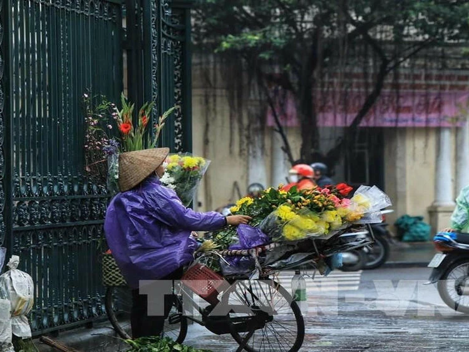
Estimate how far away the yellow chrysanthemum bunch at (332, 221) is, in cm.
1431.2
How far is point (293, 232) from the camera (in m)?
14.148
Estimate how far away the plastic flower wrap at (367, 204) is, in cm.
1469.5
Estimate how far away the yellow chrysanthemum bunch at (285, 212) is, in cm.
1422.7
